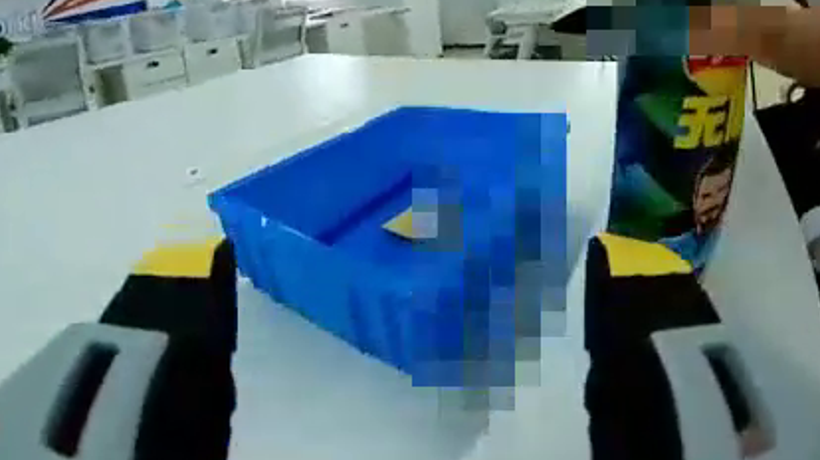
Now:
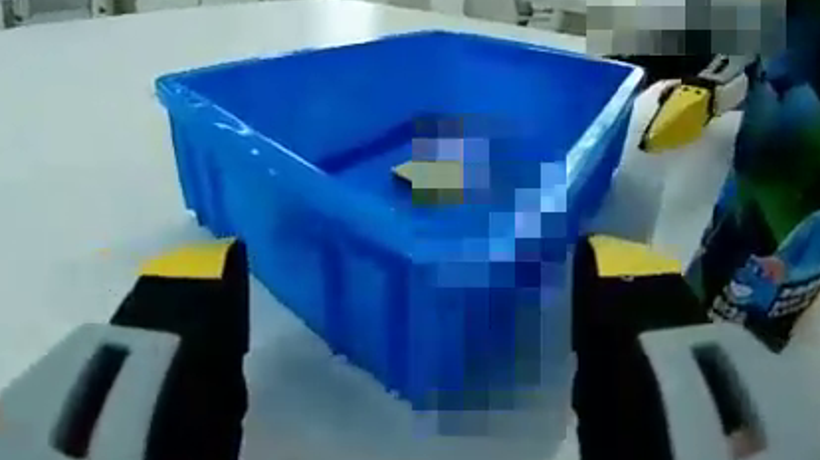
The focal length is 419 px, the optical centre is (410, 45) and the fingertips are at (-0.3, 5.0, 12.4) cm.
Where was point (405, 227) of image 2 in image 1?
[393, 271]
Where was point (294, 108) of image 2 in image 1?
[299, 197]
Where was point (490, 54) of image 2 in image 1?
[454, 120]
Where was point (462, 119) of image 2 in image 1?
[438, 174]
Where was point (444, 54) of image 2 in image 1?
[418, 124]
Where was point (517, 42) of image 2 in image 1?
[475, 108]
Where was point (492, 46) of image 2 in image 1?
[455, 114]
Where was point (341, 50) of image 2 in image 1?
[337, 142]
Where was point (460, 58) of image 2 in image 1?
[431, 126]
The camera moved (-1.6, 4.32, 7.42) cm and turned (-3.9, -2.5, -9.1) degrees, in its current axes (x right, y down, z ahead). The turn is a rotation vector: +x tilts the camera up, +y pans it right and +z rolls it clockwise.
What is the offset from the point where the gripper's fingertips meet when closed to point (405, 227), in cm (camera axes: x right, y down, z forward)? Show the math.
Match in image 1: (393, 271)
Lens distortion: too large to triangulate
Estimated depth ≈ 8.4 cm
Right of the camera ≈ -0.1 cm
Down from the camera ≈ 3.9 cm
Offset = (right, down, depth) - fingertips = (-0.1, 3.9, 8.4) - (-0.3, 5.0, 12.4) = (0.2, -1.1, -4.0) cm
If I closed now, would that point be between the fingertips? maybe
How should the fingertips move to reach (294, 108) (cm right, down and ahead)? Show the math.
Match in image 1: (299, 197)
Lens distortion: too large to triangulate
Estimated depth ≈ 22.1 cm
Right of the camera ≈ -6.3 cm
Down from the camera ≈ 3.4 cm
Offset = (right, down, depth) - fingertips = (-6.3, 3.4, 22.1) - (-0.3, 5.0, 12.4) = (-6.0, -1.6, 9.7) cm
If I closed now, would that point be between the fingertips? no
